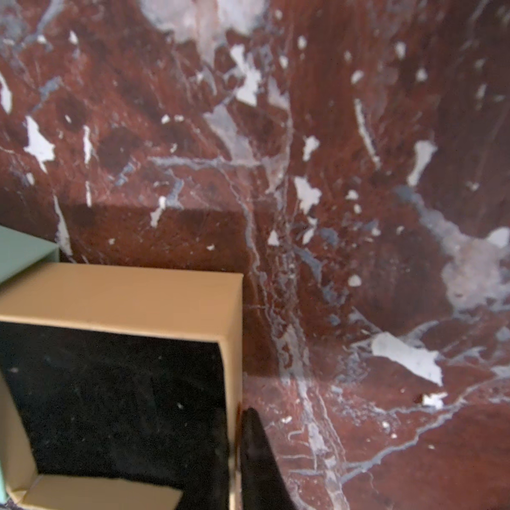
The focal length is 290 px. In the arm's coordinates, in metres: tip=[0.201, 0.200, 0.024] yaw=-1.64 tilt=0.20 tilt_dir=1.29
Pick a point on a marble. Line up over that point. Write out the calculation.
Marble: at (395, 156)
Where the gripper would land: (234, 419)
Gap right in the picture ≈ 0.038 m
Gap up in the picture ≈ 0.077 m
Picture right, in the arm's axes = (cos(yaw), sin(yaw)) = (cos(-1.64), sin(-1.64)) = (-0.069, -0.998)
Picture up, in the arm's axes = (-sin(yaw), cos(yaw)) = (0.998, -0.069)
Move = gap right × picture right + gap up × picture up = 0.038 × (-0.069, -0.998) + 0.077 × (0.998, -0.069) = (0.074, -0.043) m
Target = tip + move = (0.201, 0.200) + (0.074, -0.043) = (0.275, 0.157) m
Length of the move = √(0.074² + (-0.043)²) = 0.086 m
Lined up already (within 0.02 m)? 0.086 ≥ 0.02, so no
